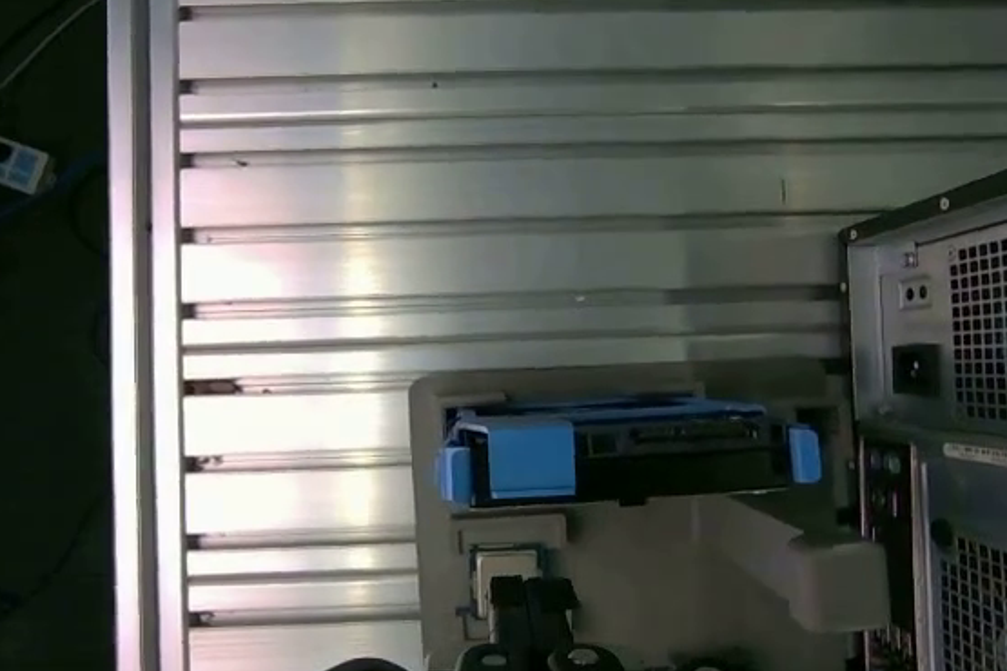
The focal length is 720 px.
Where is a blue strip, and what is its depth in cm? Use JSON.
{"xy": [801, 437], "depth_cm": 21.6}
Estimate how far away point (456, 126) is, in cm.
38.6
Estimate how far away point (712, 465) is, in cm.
22.3
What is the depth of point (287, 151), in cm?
38.4
